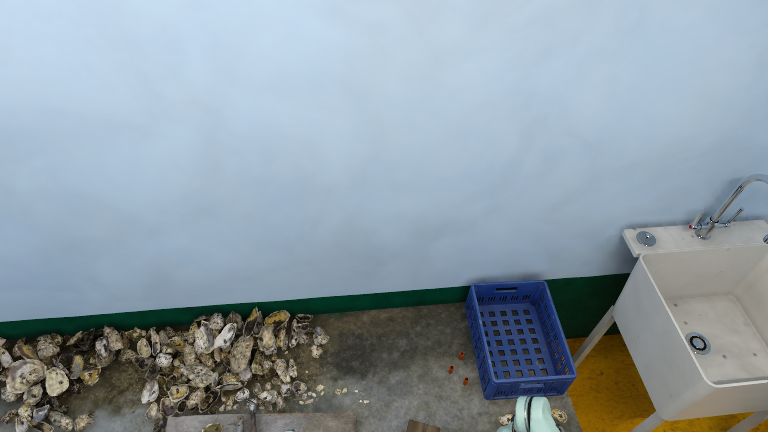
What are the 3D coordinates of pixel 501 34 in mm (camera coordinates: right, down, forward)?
(278, -429, 1240)

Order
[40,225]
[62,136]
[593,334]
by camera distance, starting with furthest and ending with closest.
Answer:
[593,334] > [40,225] > [62,136]

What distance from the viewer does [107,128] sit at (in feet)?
4.29

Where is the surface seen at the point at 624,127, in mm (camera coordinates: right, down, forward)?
(696, -256, 1520)

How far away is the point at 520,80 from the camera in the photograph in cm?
134.9

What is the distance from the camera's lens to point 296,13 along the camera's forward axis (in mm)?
1141

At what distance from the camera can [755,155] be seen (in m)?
1.69

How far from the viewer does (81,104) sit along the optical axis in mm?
1248

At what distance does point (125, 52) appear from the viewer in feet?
3.81

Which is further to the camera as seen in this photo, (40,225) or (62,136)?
(40,225)

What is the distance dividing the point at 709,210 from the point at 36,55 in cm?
208.9

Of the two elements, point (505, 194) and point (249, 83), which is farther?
point (505, 194)

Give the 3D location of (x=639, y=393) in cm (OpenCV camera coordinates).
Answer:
(116.5, 80.9, 239.5)

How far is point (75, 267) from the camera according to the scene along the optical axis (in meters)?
1.70

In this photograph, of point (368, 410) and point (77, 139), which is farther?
point (368, 410)

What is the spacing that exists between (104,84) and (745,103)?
5.604 ft

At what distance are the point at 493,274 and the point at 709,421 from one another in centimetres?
125.7

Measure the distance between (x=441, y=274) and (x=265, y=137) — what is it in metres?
0.91

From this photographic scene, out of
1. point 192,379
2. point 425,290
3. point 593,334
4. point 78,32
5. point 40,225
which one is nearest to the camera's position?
point 78,32

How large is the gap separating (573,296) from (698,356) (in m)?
0.50

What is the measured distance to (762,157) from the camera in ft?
5.57

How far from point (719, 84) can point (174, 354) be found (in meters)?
1.99

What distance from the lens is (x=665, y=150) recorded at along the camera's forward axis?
161.6cm
